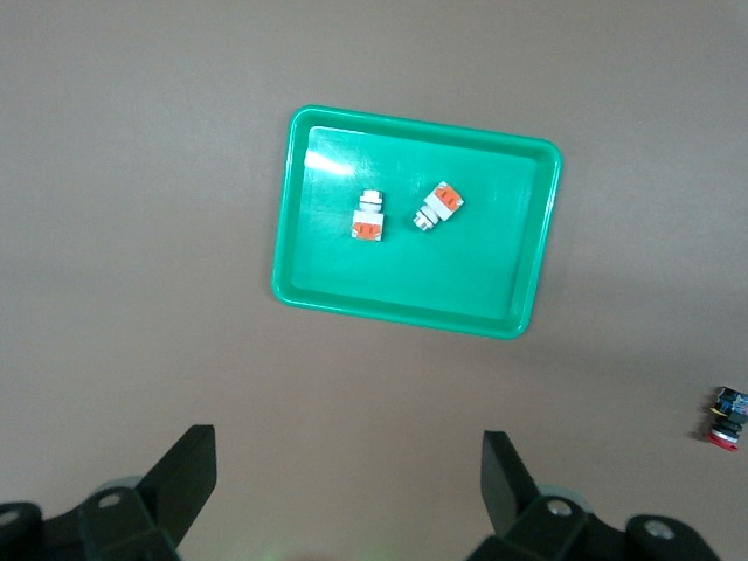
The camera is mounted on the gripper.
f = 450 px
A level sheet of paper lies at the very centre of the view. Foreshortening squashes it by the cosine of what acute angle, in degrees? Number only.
10
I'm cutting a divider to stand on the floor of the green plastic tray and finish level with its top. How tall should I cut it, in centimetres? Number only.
2.3
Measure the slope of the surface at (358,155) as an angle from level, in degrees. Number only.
1
